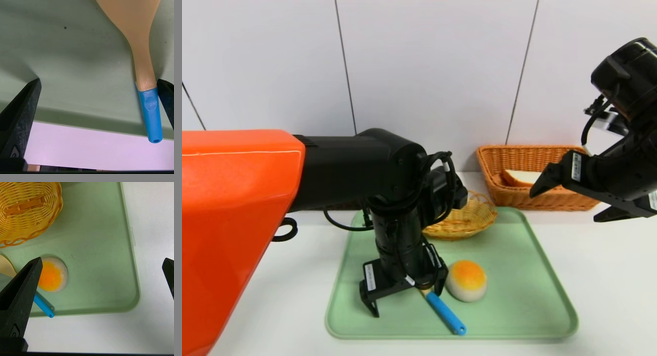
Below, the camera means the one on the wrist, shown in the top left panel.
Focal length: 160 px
Measured from the camera, the spoon at column 149, row 106 is thirteen centimetres away.
The spot at pixel column 55, row 116 sits fourteen centimetres from the camera.
Of the two, the spot at pixel column 93, row 50 and the spot at pixel column 86, row 136, the one nearest the camera is the spot at pixel column 93, row 50.
In the real scene, the spot at pixel column 103, row 91 and the spoon at column 149, row 106 are separated by four centimetres, point to point.
From the viewpoint of this photo, the spot at pixel column 117, row 157 is twenty-one centimetres away.
The camera is separated from the spot at pixel column 122, row 148 by nineteen centimetres.
When the spot at pixel column 103, row 91 and the spot at pixel column 125, row 56 are compared by distance to the camera, the closer is the spot at pixel column 125, row 56.
